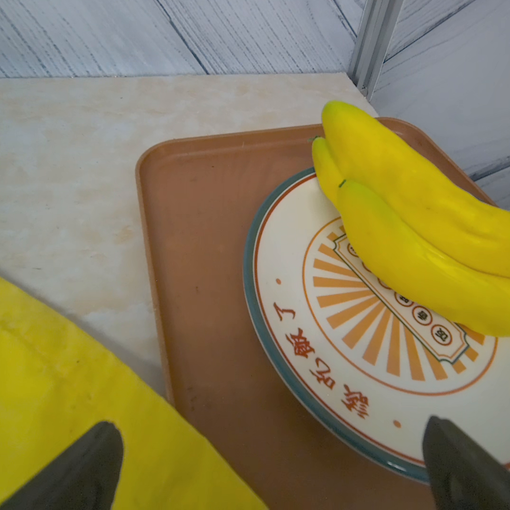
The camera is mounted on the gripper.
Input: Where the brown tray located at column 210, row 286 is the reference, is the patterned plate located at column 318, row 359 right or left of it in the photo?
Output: right
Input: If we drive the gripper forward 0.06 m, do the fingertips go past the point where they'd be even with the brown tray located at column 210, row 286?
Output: no
